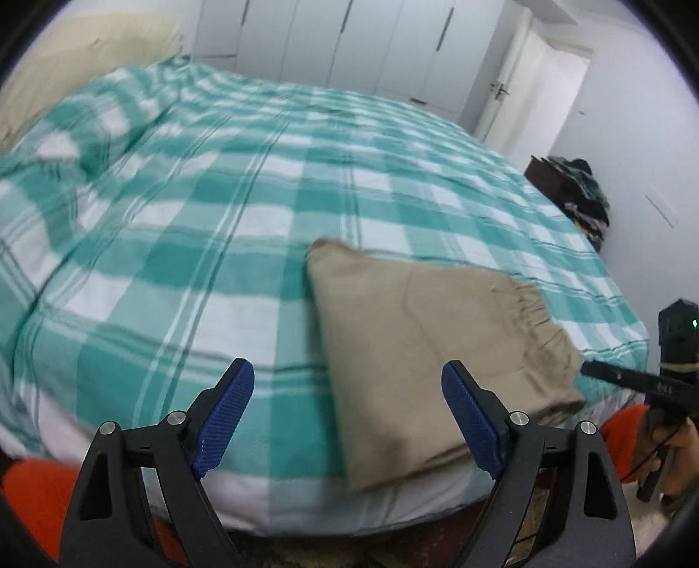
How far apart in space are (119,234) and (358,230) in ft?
1.153

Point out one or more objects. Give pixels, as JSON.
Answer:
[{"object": "pants", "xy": [437, 341]}]

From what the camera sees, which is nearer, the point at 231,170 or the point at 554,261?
the point at 231,170

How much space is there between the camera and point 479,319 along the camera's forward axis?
0.257 metres

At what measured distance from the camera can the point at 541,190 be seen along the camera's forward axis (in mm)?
1553

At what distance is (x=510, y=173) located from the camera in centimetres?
90.9

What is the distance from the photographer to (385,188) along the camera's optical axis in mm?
491

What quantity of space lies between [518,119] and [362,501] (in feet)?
11.447

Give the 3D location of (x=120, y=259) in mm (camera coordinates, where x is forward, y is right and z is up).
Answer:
(242, -276, 37)

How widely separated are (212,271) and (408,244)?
0.895 feet

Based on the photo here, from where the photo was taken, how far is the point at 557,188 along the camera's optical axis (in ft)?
4.597

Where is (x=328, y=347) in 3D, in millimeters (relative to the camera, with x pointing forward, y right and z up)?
(217, -15, -47)

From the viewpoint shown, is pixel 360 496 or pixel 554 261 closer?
pixel 360 496

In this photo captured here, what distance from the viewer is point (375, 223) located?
0.407 meters

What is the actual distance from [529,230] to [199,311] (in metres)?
0.731

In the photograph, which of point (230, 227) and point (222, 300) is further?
point (230, 227)

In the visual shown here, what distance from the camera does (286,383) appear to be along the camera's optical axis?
0.208 m

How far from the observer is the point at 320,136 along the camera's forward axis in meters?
0.616
